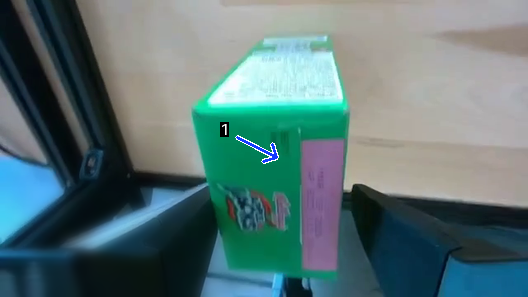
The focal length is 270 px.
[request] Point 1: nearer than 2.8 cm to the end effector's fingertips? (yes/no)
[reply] no
